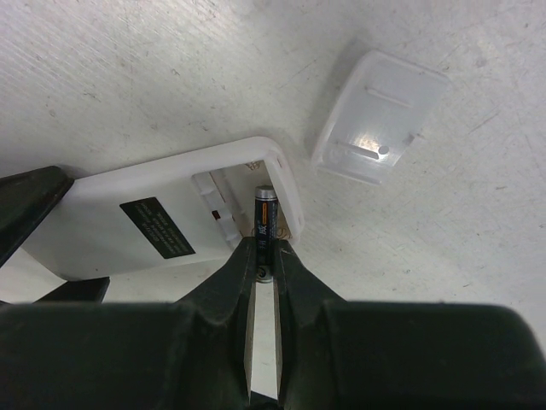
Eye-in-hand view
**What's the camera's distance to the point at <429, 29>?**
Around 10.4 cm

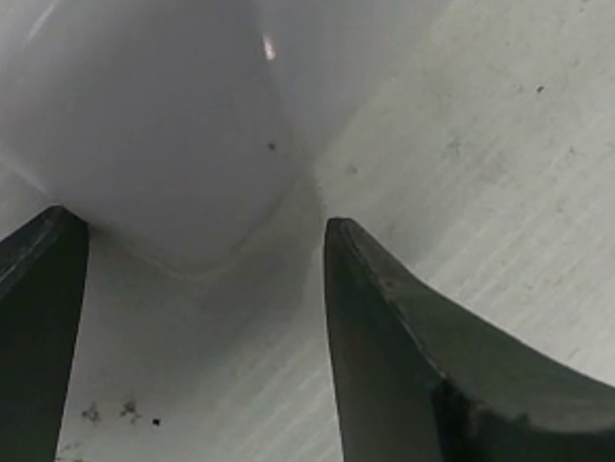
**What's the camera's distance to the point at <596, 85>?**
Around 16.7 cm

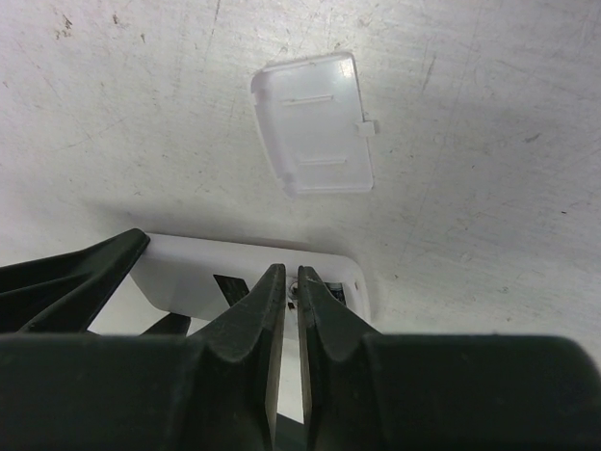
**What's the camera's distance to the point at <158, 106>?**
Around 15.1 cm

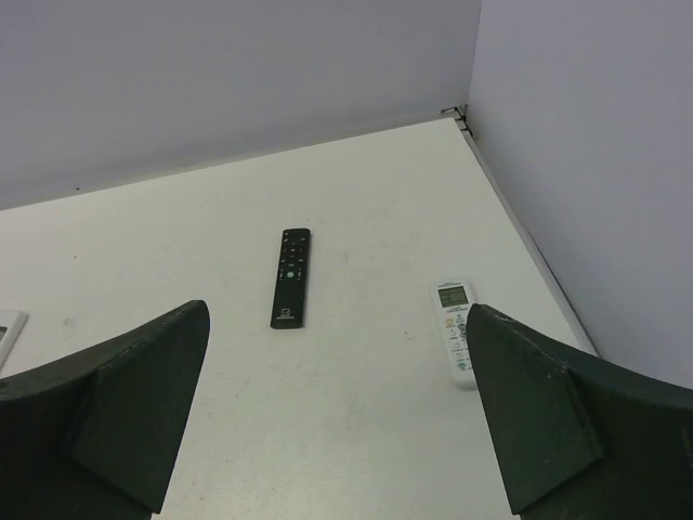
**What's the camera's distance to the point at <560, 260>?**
Around 53.0 cm

